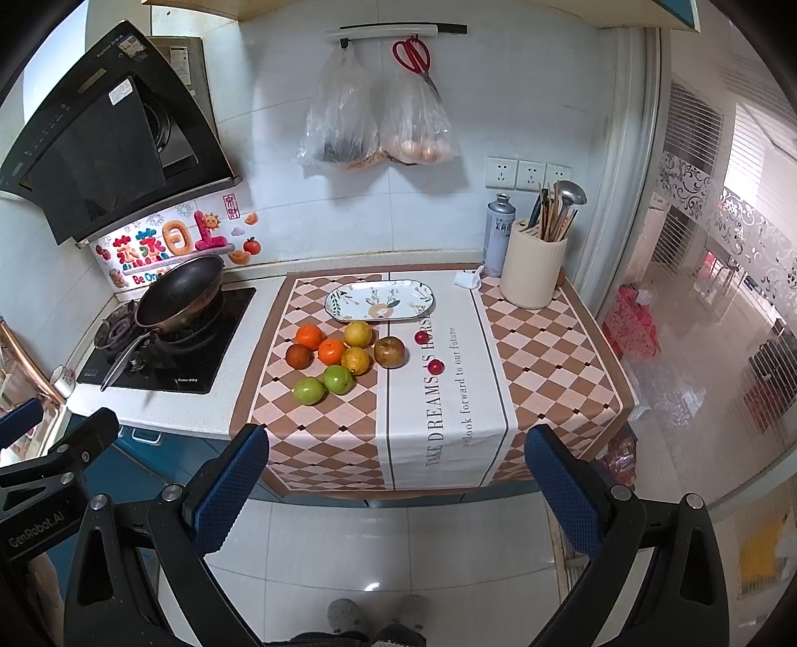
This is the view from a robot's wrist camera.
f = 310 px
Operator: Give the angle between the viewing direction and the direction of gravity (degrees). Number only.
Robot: 47
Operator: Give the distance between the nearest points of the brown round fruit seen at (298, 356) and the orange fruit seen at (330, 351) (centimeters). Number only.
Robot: 2.4
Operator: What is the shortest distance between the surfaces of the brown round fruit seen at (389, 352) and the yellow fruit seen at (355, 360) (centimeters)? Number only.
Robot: 1.1
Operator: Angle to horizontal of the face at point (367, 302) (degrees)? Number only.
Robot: 1
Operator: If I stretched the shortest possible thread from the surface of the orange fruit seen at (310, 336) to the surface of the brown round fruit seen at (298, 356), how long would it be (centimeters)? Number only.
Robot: 1.6
